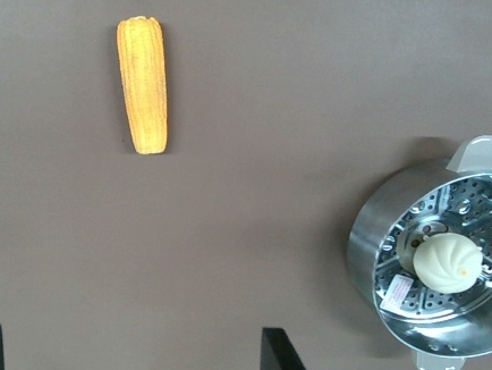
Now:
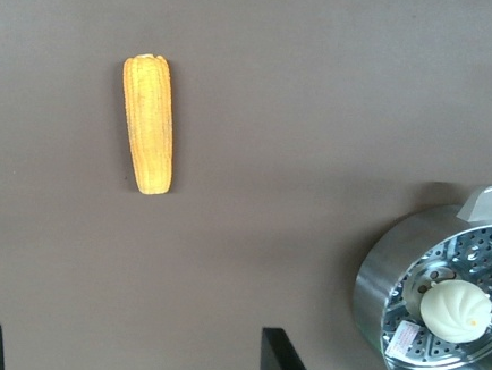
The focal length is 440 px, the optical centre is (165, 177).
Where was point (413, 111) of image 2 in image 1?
[403, 67]
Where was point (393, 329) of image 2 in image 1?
[388, 283]
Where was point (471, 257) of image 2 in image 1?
[462, 210]
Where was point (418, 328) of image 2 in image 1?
[412, 282]
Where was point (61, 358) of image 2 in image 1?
[67, 317]
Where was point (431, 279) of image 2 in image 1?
[423, 233]
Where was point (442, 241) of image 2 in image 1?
[431, 191]
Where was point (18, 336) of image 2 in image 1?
[25, 297]
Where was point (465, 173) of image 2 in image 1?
[455, 127]
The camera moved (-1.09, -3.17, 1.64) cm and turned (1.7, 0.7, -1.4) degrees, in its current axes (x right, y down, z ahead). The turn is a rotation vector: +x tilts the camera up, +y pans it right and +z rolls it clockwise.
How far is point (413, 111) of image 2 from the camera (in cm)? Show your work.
Same point in image 1: (403, 67)
Lens distortion: small
Corrected for the turn = (403, 67) rotated by (-1.7, -0.7, 1.4) degrees = (397, 87)
Shift in y = 87 - 111 = -24 px
Pixels from centre = 87 - 177 = -90 px
Depth = (focal length · move down - pixels from centre · move ahead) / shift = (440 · (-3.17) - (-90) · 1.64) / (-24) = (-1394.8 - (-147.6)) / (-24) = -1247.2 / (-24) = 52.0 cm
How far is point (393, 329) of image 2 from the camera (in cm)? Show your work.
Same point in image 1: (388, 283)
Lens distortion: small
Corrected for the turn = (388, 283) rotated by (-1.7, -0.7, 1.4) degrees = (380, 302)
Shift in y = 302 - 329 = -27 px
Pixels from centre = 302 - 177 = 125 px
Depth = (focal length · move down - pixels from centre · move ahead) / shift = (440 · (-3.17) - 125 · 1.64) / (-27) = (-1394.8 - 205) / (-27) = -1599.8 / (-27) = 59.3 cm
